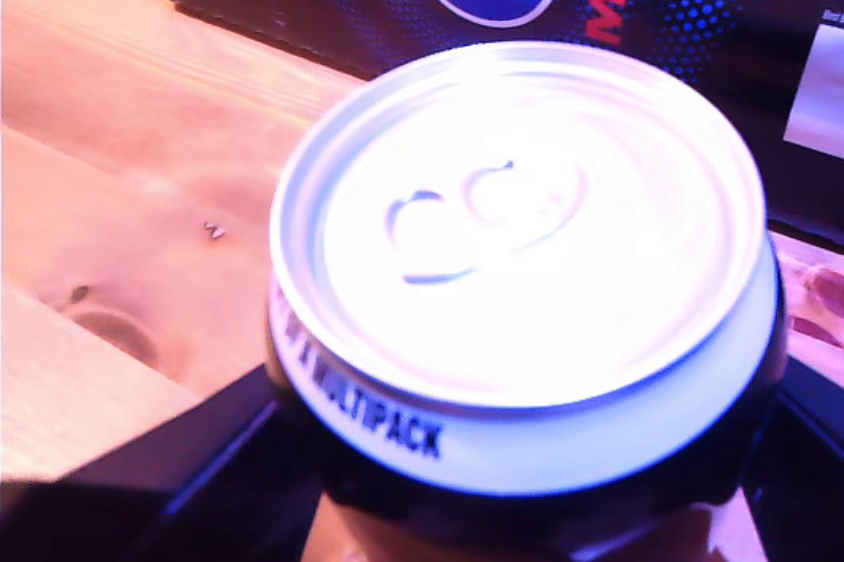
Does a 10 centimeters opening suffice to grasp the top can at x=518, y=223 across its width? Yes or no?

yes

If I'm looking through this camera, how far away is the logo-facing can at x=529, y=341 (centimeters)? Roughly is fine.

7 centimeters

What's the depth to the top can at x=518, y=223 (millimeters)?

80 millimeters

